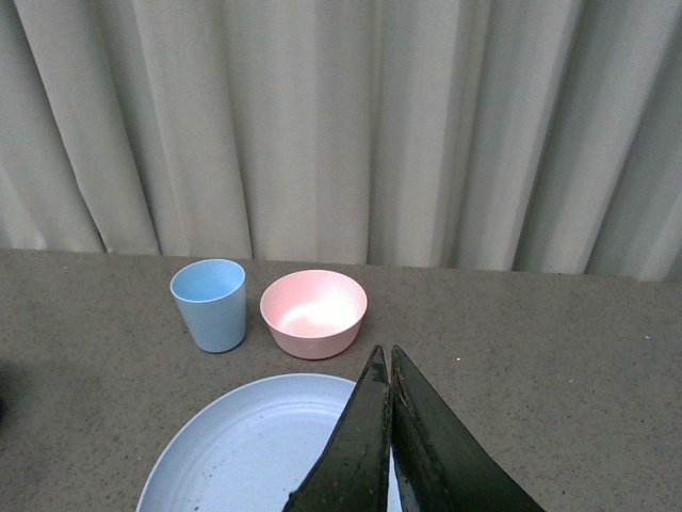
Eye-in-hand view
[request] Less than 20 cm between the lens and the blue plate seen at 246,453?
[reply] no
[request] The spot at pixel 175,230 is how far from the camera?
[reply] 63 cm
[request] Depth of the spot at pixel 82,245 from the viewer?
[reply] 65 cm
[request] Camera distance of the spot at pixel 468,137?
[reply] 56 cm
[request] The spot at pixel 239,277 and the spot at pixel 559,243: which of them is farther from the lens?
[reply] the spot at pixel 559,243
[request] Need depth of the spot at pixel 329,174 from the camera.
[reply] 54 cm
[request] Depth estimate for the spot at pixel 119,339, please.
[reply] 49 cm
